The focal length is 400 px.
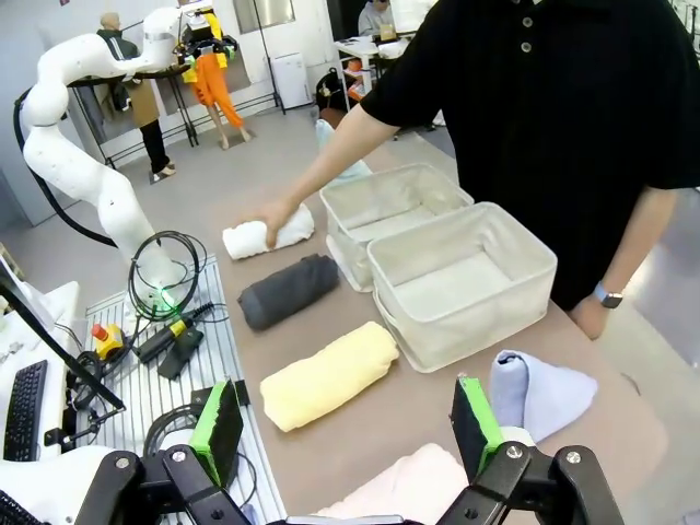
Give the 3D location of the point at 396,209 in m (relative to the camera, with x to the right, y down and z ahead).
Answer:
(0.112, -0.150, 0.966)

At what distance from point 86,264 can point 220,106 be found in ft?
6.127

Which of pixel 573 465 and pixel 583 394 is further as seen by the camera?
pixel 583 394

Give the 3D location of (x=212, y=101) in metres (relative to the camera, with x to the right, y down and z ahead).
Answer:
(-1.291, -1.583, 3.328)

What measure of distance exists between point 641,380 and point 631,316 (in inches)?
14.54

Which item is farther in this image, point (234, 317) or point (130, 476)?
point (234, 317)

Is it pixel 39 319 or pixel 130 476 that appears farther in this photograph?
pixel 39 319

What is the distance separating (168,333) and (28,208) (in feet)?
12.850

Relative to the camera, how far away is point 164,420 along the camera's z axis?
78.0 centimetres

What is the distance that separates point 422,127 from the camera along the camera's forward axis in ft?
10.929

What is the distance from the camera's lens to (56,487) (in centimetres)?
29.1

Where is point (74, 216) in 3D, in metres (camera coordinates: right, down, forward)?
(-2.788, -0.551, 3.307)

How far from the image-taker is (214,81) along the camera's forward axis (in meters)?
3.178

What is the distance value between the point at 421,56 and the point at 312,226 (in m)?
0.485

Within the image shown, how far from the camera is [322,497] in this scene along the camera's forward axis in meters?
0.524

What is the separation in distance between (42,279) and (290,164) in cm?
233.9

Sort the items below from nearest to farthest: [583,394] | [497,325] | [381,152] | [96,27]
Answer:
[583,394] → [497,325] → [381,152] → [96,27]

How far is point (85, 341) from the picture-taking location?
1.027 metres

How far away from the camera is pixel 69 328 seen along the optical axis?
984 millimetres

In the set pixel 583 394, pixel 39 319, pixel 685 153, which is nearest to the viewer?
pixel 685 153

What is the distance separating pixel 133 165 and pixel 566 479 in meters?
4.698

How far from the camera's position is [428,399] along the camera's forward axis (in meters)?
0.618

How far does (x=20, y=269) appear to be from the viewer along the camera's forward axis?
2756 millimetres
